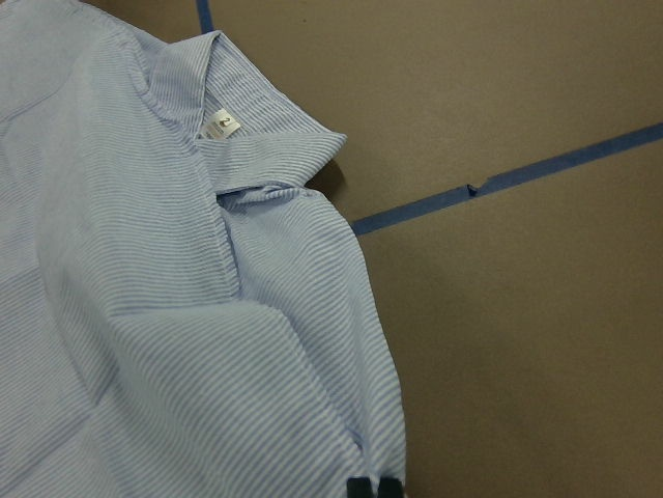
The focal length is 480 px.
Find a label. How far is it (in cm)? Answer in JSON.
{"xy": [222, 123], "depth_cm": 31.5}
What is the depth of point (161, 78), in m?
0.326
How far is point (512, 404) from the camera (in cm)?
21.4
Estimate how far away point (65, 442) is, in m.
0.236
